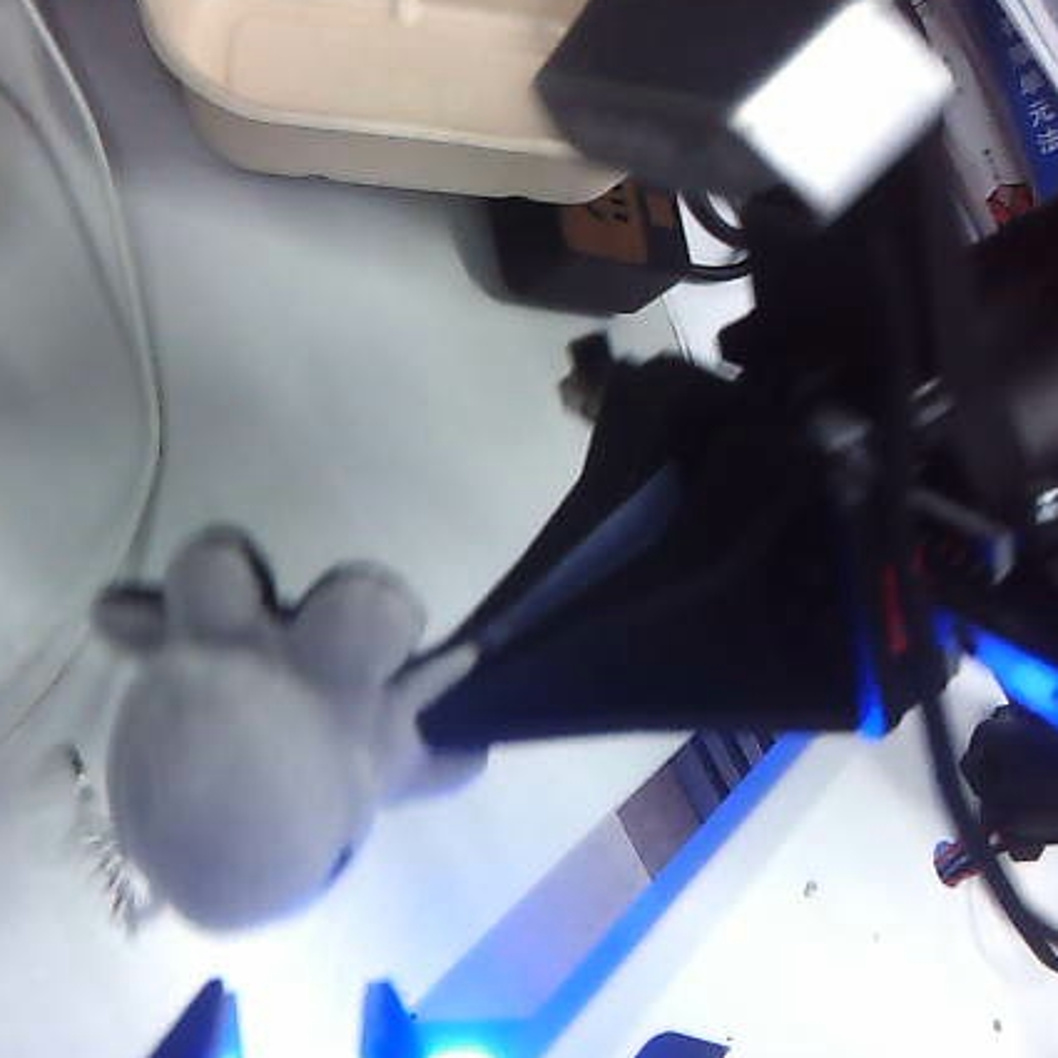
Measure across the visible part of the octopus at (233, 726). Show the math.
True span ≈ 7.1 cm
Edge pixels: (111, 824), (410, 585)
Span in the image = √((410 − 111)² + (824 − 585)²) = 383 px
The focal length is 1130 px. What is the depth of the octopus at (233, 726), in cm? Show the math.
Distance from the camera = focal length × true span / span in the image = 1130 × 7.1 / 383 = 20.9 cm
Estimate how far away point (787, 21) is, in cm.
15.4
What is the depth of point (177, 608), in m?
0.209
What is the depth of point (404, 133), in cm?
34.0
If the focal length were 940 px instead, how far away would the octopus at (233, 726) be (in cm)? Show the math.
Distance from the camera = focal length × true span / span in the image = 940 × 7.1 / 383 = 17.4 cm
